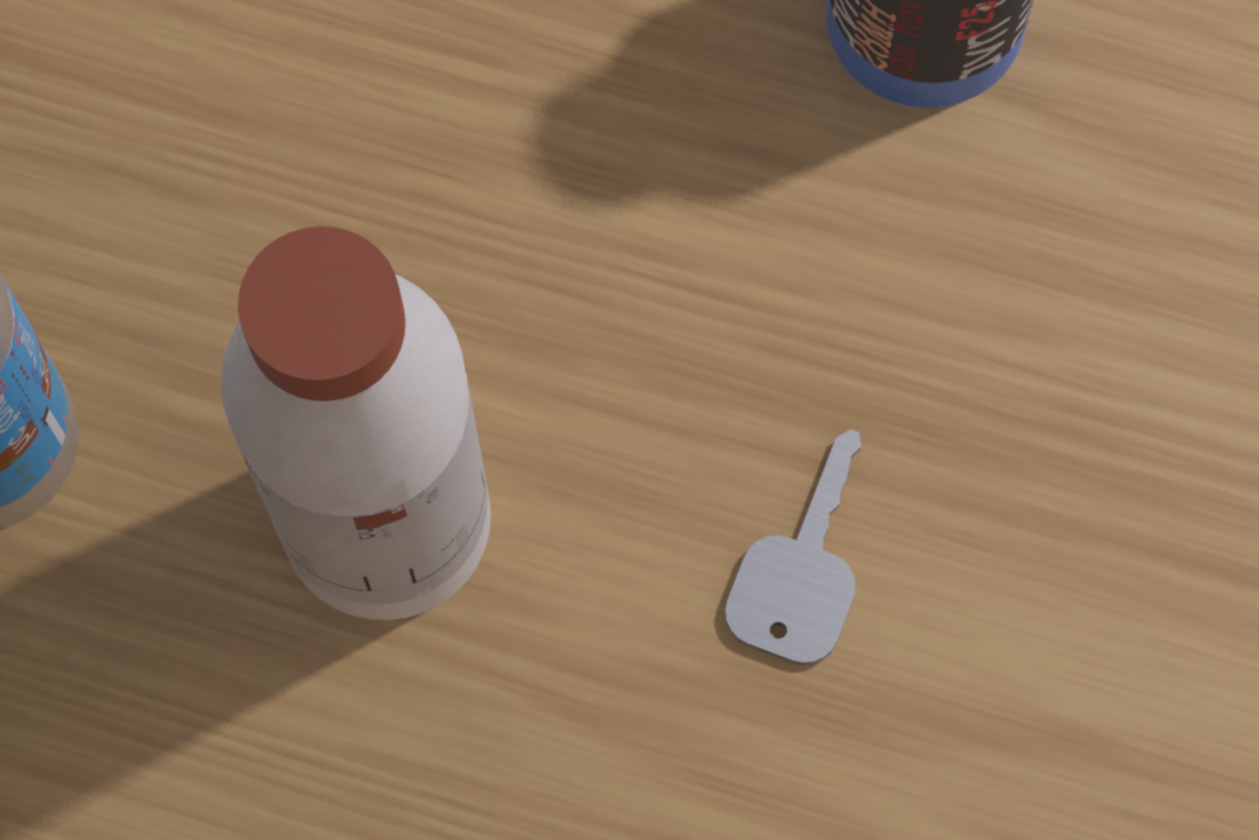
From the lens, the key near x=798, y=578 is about 71 cm away.
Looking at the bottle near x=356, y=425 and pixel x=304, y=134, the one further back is pixel x=304, y=134.
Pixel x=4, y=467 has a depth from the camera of 69 cm.
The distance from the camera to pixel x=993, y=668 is 71 cm.
